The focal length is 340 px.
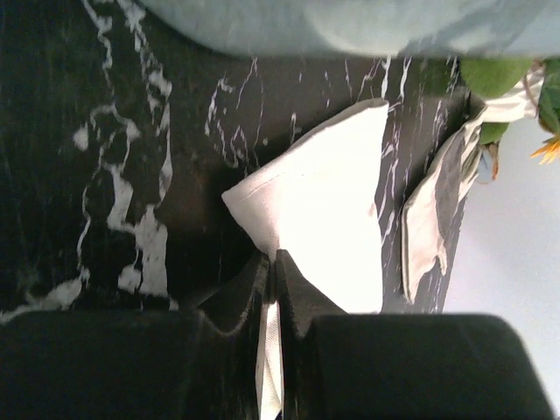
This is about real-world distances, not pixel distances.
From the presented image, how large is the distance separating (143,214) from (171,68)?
44 mm

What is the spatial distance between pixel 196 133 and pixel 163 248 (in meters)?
0.039

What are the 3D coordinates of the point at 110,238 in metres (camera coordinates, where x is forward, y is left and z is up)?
(0.098, 0.046, -0.007)

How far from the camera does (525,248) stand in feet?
1.876

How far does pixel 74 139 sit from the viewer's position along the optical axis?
0.085m

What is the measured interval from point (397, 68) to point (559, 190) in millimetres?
489

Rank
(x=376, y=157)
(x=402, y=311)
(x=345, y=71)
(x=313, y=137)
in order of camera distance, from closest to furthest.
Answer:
(x=313, y=137)
(x=345, y=71)
(x=376, y=157)
(x=402, y=311)

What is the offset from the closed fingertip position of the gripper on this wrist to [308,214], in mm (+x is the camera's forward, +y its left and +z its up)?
(15, -17, 18)

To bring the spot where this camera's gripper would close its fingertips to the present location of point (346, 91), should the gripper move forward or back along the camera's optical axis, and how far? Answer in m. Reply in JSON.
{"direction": "forward", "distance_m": 0.034}

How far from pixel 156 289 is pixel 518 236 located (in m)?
0.651

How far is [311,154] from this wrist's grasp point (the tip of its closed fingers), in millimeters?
49

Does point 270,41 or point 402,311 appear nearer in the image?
point 270,41

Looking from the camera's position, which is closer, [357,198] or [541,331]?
[357,198]

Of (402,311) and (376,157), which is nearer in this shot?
(376,157)

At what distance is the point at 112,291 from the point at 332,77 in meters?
0.138

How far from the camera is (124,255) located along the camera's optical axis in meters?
0.102

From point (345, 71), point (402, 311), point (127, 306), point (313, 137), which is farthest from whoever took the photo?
point (402, 311)

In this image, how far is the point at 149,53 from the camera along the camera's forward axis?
0.095m

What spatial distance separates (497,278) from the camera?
1.964 ft

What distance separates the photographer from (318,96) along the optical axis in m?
0.164

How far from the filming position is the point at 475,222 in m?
0.617

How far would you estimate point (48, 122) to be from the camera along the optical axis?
0.080 metres

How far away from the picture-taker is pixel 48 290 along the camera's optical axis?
0.286ft

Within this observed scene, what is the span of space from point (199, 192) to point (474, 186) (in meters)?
0.632

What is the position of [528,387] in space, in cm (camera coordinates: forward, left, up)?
(2.9, -2.2, -1.5)

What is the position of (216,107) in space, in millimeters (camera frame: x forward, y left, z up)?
(118, 20, 36)

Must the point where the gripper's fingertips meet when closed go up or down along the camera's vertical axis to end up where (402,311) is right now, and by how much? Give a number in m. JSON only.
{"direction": "down", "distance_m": 0.087}
